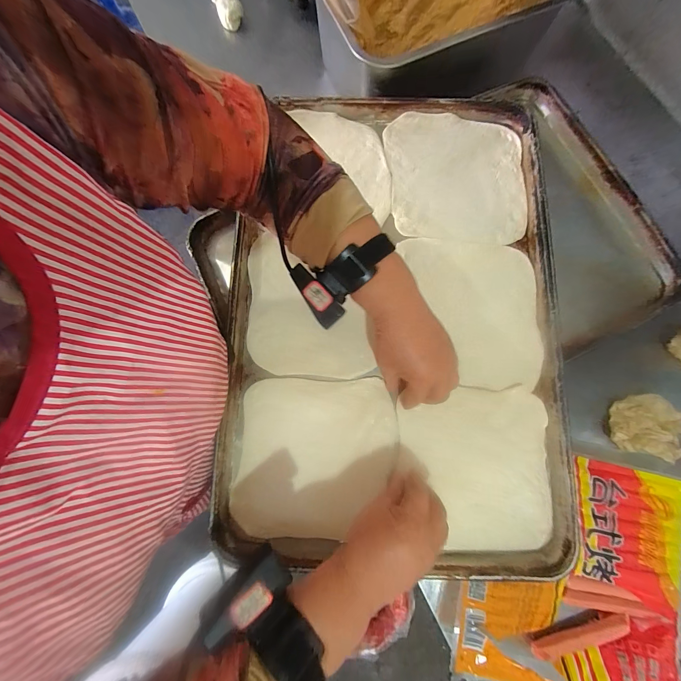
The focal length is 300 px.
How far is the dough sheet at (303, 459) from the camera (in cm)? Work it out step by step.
Edge pixels: (238, 461), (398, 461)
Real size ≈ 19.0 cm
Apparent size = 398 − 238 = 160 px
Distance from the camera = focal length × real size / apparent size = 300 × 19.0 / 160 = 35.6 cm
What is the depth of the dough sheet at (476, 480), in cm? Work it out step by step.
Edge pixels: (475, 388), (475, 551)
Real size ≈ 19.3 cm
Apparent size = 551 − 388 = 163 px
Distance from the camera = focal length × real size / apparent size = 300 × 19.3 / 163 = 35.5 cm
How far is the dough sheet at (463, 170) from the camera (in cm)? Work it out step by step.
Edge pixels: (391, 178), (523, 178)
Real size ≈ 18.6 cm
Apparent size = 523 − 391 = 132 px
Distance from the camera = focal length × real size / apparent size = 300 × 18.6 / 132 = 42.3 cm
